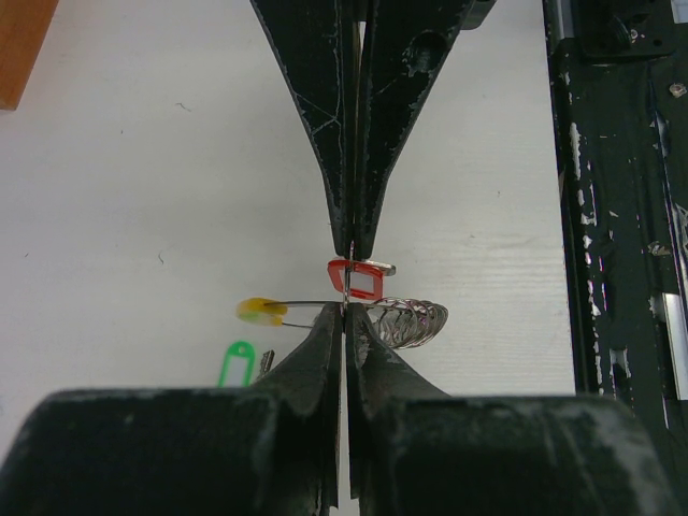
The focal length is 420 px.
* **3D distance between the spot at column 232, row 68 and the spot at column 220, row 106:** 3.9 cm
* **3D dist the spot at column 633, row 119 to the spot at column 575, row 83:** 5.1 cm
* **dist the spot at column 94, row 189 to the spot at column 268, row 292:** 18.1 cm
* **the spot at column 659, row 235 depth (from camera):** 29.2 cm
